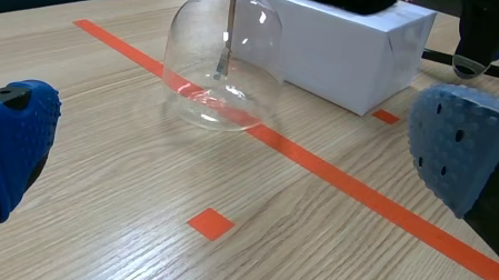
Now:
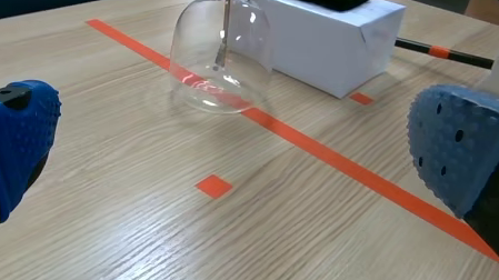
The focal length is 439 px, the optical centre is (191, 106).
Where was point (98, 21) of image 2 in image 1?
[87, 22]
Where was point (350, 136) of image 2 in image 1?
[376, 161]
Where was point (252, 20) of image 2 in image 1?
[262, 21]
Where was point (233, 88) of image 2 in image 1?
[237, 101]
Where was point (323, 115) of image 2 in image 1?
[343, 135]
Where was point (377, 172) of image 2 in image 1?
[411, 209]
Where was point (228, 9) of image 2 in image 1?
[233, 7]
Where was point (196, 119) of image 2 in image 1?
[191, 137]
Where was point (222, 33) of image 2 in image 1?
[226, 36]
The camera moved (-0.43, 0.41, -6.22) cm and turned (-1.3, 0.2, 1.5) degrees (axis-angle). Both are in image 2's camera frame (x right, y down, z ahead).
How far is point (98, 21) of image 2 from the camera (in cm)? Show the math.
In image 1: (87, 22)
Lens distortion: small
Corrected for the turn = (87, 22) rotated by (1.3, -0.2, -1.5) degrees = (83, 14)
Shift in x = 83 - 98 = -15 px
Pixels from centre = 83 - 191 = -108 px
Depth = (focal length × move right - pixels from centre × move ahead) / shift = (439 × (-0.43) - (-108) × (-6.22)) / (-15) = (-188.77 - 671.76) / (-15) = -860.53 / (-15) = 57.4 cm
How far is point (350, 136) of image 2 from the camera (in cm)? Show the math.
In image 1: (376, 161)
Lens distortion: small
Corrected for the turn = (376, 161) rotated by (1.3, -0.2, -1.5) degrees = (375, 146)
Shift in x = 375 - 350 = 25 px
Pixels from centre = 375 - 191 = 184 px
Depth = (focal length × move right - pixels from centre × move ahead) / shift = (439 × (-0.43) - 184 × (-6.22)) / 25 = (-188.77 - (-1144.48)) / 25 = 955.71 / 25 = 38.2 cm
